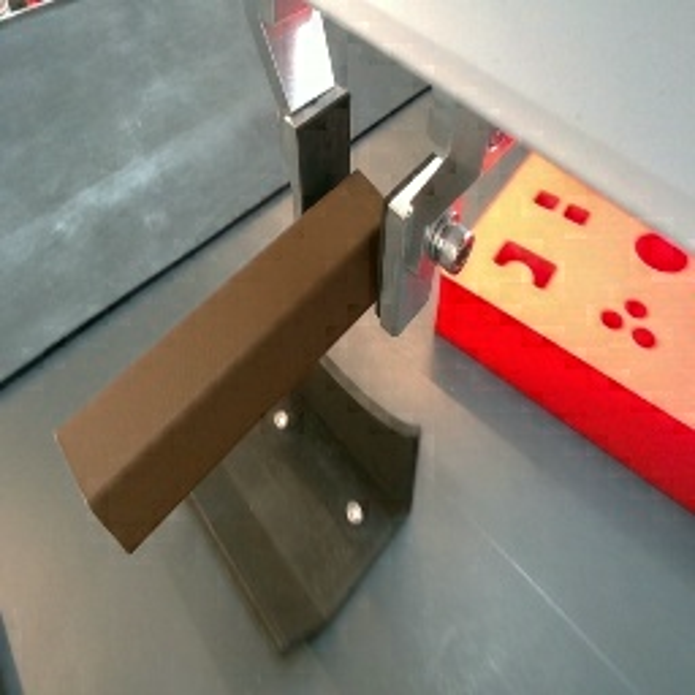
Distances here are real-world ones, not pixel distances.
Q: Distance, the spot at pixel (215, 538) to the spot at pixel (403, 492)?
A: roughly 11.2 cm
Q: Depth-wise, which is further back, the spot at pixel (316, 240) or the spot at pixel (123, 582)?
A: the spot at pixel (123, 582)
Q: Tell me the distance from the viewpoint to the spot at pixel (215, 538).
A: roughly 23.9 cm
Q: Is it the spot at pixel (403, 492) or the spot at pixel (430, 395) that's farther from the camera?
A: the spot at pixel (430, 395)
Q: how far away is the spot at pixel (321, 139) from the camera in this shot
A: roughly 14.4 cm
